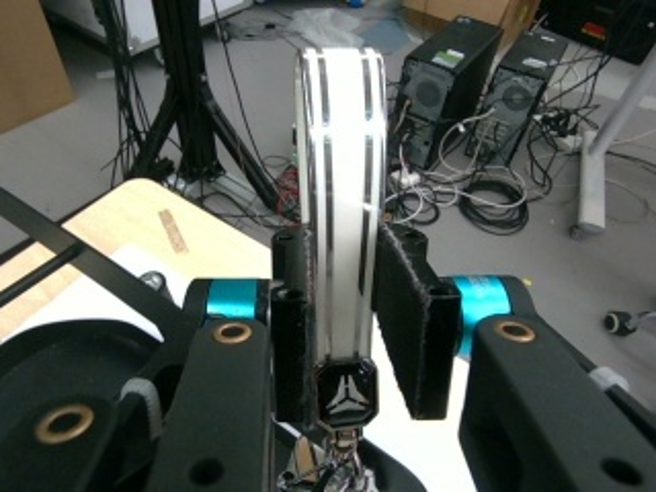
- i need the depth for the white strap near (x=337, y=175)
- 3.9 in.
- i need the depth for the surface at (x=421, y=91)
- 53.1 in.
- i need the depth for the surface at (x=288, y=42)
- 80.8 in.
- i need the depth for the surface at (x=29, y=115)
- 58.0 in.
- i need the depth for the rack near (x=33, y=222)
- 6.8 in.
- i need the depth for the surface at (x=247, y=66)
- 74.2 in.
